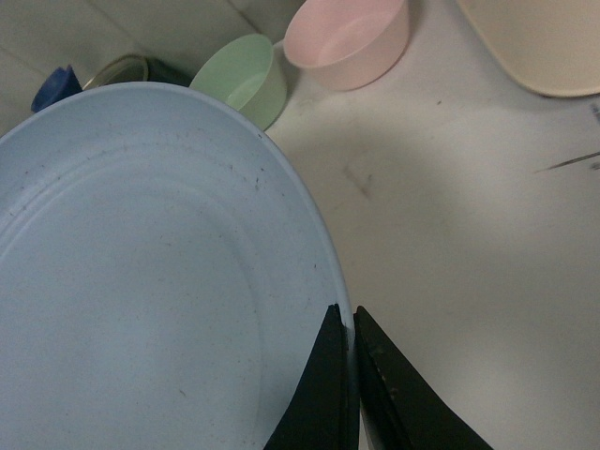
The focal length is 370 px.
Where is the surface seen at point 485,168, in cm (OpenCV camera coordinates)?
(12.3, -4.1, 24.7)

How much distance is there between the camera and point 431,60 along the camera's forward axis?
307mm

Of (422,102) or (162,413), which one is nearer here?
(162,413)

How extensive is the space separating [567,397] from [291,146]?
0.903ft

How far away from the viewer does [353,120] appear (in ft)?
1.072

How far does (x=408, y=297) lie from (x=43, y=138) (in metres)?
0.216

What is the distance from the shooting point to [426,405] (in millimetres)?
66

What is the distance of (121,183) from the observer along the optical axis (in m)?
0.165

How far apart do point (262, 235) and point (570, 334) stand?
0.558 ft

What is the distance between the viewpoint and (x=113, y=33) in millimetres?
404

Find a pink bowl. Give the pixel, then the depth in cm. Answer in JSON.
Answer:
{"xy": [347, 37], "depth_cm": 37.0}

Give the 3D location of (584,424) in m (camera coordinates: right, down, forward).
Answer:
(0.133, 0.091, 0.173)

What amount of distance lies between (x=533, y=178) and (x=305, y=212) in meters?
0.192

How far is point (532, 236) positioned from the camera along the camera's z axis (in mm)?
216

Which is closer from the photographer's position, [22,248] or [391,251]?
[22,248]

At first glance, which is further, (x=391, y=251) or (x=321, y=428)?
(x=391, y=251)

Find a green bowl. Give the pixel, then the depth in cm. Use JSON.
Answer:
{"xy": [239, 81], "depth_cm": 42.0}

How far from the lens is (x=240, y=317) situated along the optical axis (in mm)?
131

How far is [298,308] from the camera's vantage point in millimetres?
118
